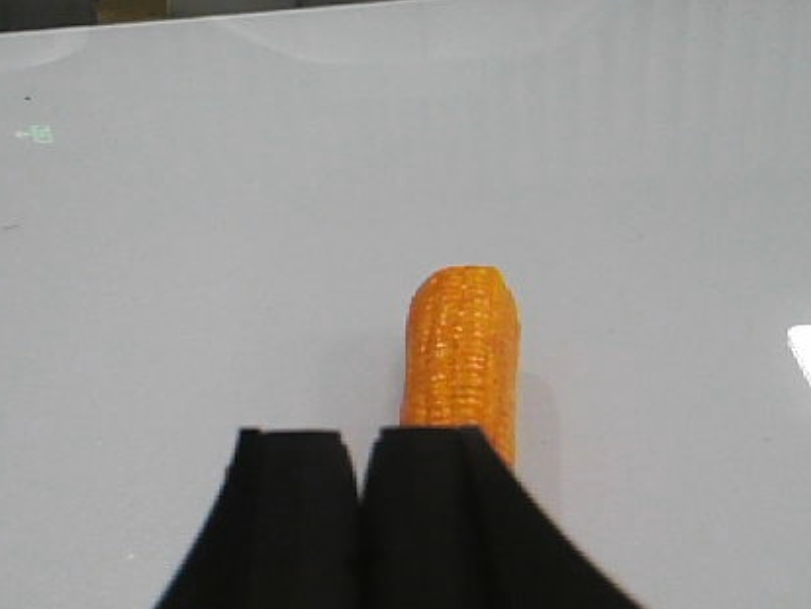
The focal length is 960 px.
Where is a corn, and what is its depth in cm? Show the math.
Location: (463, 351)
Opposite edges: (407, 360), (520, 366)
Size in the image = √((520 - 407)² + (366 - 360)²) = 113 px
Real size ≈ 4.1 cm
Depth = focal length · real size / size in the image = 960 · 4.1 / 113 = 34.8 cm
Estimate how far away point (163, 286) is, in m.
0.480
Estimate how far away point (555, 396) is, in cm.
38.1
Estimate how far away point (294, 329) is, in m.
0.437
